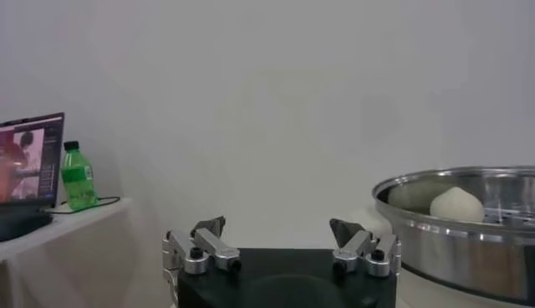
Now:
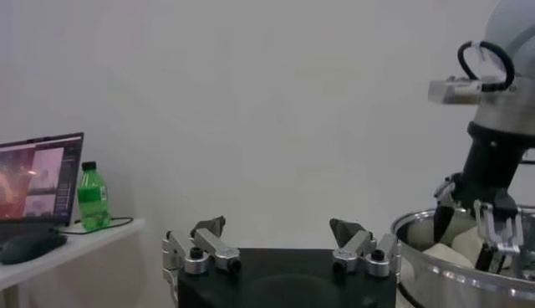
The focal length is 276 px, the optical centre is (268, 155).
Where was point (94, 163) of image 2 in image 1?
[76, 143]
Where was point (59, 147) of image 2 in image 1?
[39, 129]
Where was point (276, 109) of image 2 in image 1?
[260, 83]
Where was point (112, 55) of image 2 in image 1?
[89, 32]
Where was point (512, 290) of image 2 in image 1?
[481, 235]
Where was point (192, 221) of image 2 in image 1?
[181, 199]
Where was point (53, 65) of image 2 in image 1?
[27, 44]
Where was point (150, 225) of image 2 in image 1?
[138, 205]
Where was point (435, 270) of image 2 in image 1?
[412, 225]
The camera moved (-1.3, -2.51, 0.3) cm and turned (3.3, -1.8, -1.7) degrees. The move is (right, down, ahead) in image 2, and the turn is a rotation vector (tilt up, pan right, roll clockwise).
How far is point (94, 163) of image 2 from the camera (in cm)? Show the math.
Match in image 1: (76, 143)
Lens distortion: small
Without the rotation = (76, 143) rotated by (-3.3, 1.8, 1.7) degrees = (89, 154)
Shift in y = 154 - 163 = -9 px, too small to triangulate
Depth by eye ~ 68.4 cm
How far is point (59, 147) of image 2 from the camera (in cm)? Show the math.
Match in image 1: (39, 129)
Lens distortion: small
Without the rotation = (39, 129) rotated by (-3.3, 1.8, 1.7) degrees = (55, 139)
Shift in y = 139 - 147 = -8 px, too small to triangulate
Depth by eye ~ 78.5 cm
